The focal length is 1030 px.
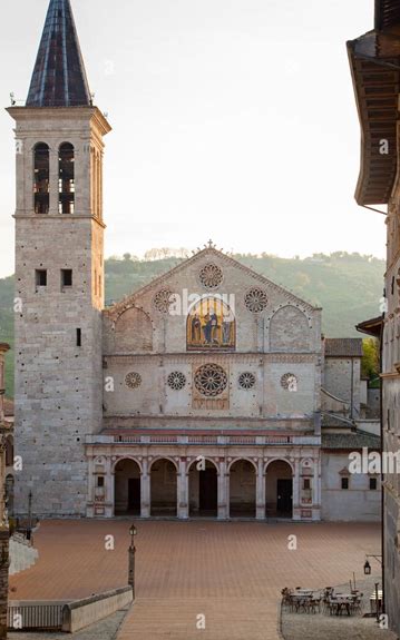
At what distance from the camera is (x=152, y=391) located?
59080 millimetres

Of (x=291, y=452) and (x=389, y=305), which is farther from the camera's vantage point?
(x=291, y=452)

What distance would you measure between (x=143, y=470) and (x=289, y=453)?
314 inches

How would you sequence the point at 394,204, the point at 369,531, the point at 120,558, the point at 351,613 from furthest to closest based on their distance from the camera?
1. the point at 369,531
2. the point at 120,558
3. the point at 351,613
4. the point at 394,204

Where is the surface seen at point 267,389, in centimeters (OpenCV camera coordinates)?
(386, 392, 5857)

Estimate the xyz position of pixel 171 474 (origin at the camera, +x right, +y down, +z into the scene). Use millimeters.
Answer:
(-1680, 8982, 59825)

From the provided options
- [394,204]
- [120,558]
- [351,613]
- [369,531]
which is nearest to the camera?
[394,204]

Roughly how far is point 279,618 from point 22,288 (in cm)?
3194

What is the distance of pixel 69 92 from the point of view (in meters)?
58.5

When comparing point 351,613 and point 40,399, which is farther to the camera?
point 40,399

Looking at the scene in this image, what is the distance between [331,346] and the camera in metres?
64.3

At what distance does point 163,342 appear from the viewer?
2321 inches

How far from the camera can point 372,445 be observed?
5658 cm

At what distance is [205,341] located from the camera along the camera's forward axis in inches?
2317

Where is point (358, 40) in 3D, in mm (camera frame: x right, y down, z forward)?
(2693, -4760, 17655)

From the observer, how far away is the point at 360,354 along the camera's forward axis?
63.1 meters

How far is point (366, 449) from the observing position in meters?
55.7

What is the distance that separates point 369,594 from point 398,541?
16.6 m

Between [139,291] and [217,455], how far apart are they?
1054 cm

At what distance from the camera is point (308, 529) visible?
5322cm

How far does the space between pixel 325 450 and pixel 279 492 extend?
482 centimetres

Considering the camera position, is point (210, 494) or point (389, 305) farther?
point (210, 494)

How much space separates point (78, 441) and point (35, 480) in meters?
3.17
